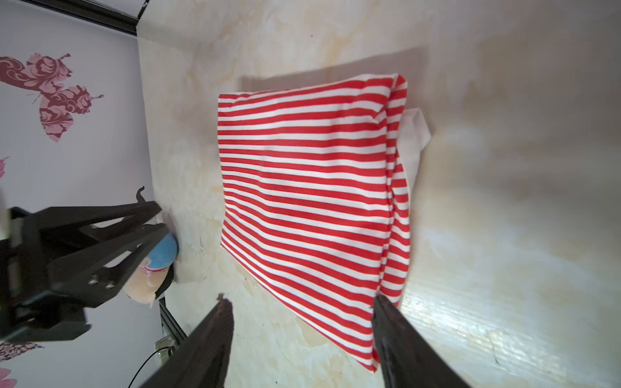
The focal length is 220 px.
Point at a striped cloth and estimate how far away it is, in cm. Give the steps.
Pixel: (315, 229)
Opposite edges: (311, 87), (316, 329)
Size in the image = sqrt((316 - 311)**2 + (329 - 87)**2) = 242 px
Actual size ~ 18.4 cm
Distance from the camera = focal length * actual size / size in the image = 220 * 18.4 / 242 = 16.7 cm
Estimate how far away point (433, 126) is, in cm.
13.5
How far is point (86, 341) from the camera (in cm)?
57.0
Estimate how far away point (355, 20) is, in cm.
16.3
